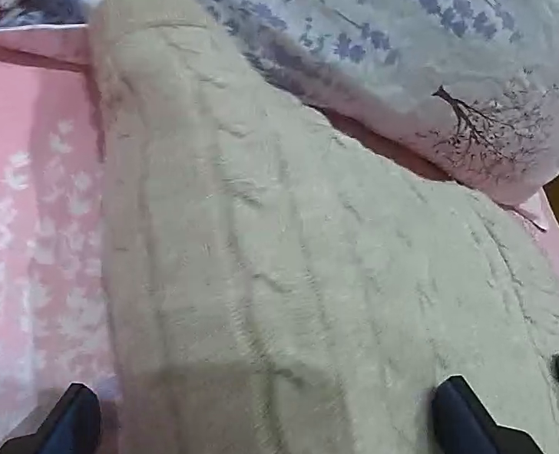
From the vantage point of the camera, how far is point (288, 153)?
127mm

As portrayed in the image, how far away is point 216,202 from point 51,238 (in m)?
0.050

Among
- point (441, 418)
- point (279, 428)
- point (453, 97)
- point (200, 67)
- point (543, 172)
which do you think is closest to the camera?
point (279, 428)

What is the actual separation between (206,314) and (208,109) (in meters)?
0.055

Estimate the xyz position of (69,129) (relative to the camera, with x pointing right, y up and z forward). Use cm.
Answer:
(-6.9, 3.3, 14.4)

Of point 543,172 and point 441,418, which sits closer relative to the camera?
point 441,418

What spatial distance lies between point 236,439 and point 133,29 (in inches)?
4.70

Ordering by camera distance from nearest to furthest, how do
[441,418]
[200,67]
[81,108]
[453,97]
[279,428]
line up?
[279,428] → [441,418] → [200,67] → [81,108] → [453,97]

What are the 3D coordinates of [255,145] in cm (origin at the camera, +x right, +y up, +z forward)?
(-0.6, 2.1, 12.1)

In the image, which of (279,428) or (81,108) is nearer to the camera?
(279,428)

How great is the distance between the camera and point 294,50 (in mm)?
191

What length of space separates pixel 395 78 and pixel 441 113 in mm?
43

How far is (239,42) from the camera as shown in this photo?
0.601ft

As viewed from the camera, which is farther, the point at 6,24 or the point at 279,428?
the point at 6,24

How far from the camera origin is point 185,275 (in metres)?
0.101

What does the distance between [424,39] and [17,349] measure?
20.1 cm

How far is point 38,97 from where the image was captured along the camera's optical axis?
0.145 m

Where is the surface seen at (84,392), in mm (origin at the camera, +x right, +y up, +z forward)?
(-44, -37, 96)

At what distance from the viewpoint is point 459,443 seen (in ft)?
0.315

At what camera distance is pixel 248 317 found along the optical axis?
0.095m

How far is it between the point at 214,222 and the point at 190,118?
0.103 ft

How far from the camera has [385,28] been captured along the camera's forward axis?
193mm

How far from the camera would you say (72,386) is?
0.097 metres
